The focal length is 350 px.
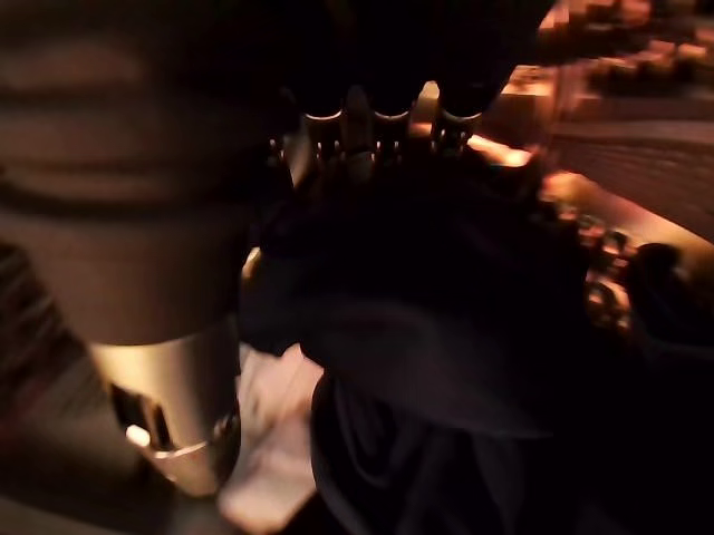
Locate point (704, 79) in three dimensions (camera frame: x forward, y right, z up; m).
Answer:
(0.093, 0.099, 0.056)

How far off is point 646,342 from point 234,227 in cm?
11.8

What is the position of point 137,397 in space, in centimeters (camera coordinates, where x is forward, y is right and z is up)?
(7.2, -4.1, -2.3)

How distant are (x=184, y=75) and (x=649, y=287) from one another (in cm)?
13.0

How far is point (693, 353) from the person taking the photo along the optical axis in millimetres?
95

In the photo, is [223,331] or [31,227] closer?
[31,227]

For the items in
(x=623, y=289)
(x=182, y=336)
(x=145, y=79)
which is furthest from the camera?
(x=623, y=289)

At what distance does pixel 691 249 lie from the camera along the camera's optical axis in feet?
0.34

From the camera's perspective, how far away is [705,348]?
0.09 m

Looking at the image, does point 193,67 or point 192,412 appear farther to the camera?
point 192,412

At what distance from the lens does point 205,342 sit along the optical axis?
0.07m

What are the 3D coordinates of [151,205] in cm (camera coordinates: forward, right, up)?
(5.0, -2.7, 1.1)

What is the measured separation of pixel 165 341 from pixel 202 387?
15 mm

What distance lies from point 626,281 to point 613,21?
79 mm

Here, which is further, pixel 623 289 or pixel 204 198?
pixel 623 289

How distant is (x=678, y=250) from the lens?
4.06 inches

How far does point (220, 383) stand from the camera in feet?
0.26

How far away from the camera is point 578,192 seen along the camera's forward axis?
0.12 m

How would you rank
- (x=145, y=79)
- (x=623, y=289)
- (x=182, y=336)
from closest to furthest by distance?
(x=145, y=79), (x=182, y=336), (x=623, y=289)

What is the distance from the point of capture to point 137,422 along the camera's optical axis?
7.6cm

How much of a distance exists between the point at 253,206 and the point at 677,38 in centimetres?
12.9

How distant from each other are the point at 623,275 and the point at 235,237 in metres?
0.12

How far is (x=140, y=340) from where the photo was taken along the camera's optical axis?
6.4 cm
